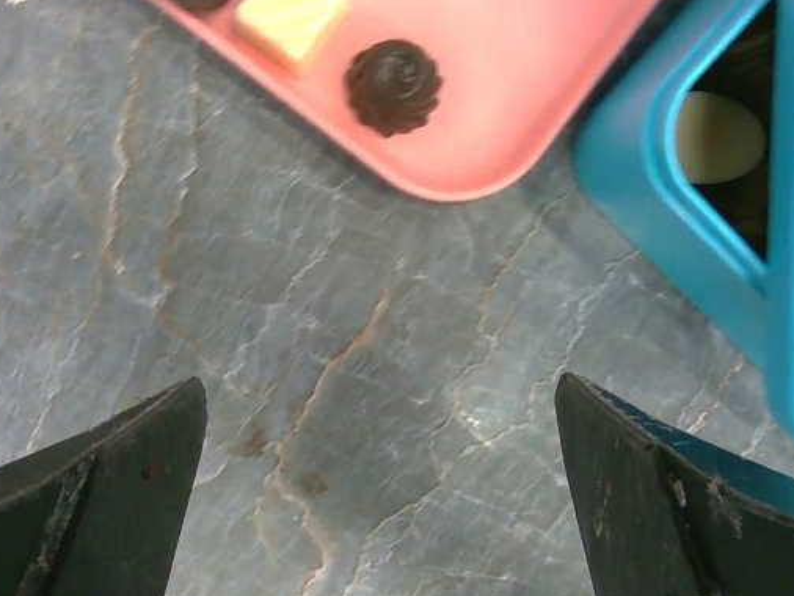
For the dark swirl chocolate seen at (394, 82), the width is 2.9 centimeters.
Measured point to point, the pink tray seen at (523, 19) and the dark swirl chocolate seen at (394, 82) are 5.0 centimeters apart.
